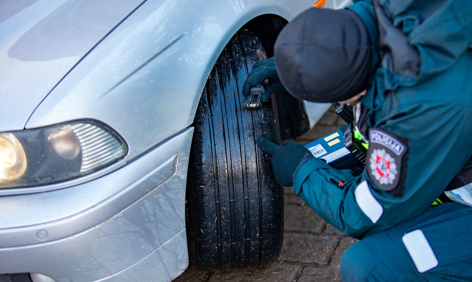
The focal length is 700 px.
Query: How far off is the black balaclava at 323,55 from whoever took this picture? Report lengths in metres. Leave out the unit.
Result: 1.42
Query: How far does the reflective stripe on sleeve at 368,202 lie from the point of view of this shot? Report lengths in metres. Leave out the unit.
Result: 1.51
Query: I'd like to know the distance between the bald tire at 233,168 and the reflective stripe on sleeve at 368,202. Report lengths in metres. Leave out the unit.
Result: 0.36
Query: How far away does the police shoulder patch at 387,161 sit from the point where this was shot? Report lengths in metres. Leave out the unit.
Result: 1.46
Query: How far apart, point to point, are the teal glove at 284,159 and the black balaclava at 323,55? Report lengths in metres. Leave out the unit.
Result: 0.34
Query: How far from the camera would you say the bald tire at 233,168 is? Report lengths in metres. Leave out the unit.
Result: 1.71
